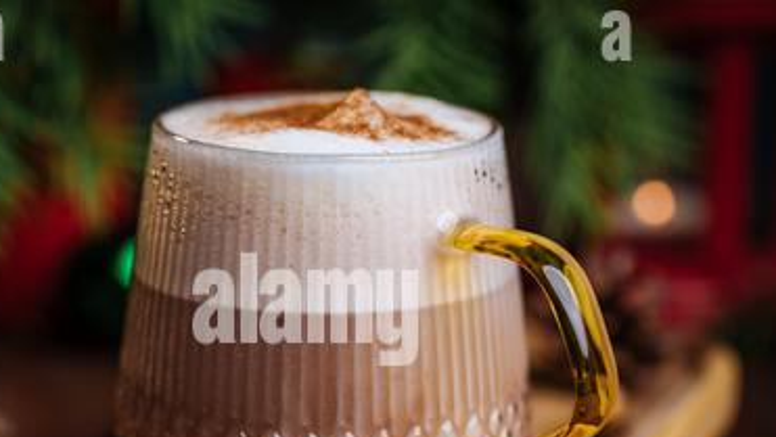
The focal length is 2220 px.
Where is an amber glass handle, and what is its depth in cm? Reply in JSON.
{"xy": [574, 335], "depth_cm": 49.1}
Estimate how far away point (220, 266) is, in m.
0.502
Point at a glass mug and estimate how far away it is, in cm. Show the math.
Location: (339, 394)
Edges: (122, 360), (603, 331)
Span in pixels = sqrt((603 - 122)^2 + (360 - 331)^2) = 482 px
True span: about 11.1 cm
Depth = focal length * true span / span in pixels = 2220 * 11.1 / 482 = 51.1 cm
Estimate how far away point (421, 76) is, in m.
0.637
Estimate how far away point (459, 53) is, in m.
0.645
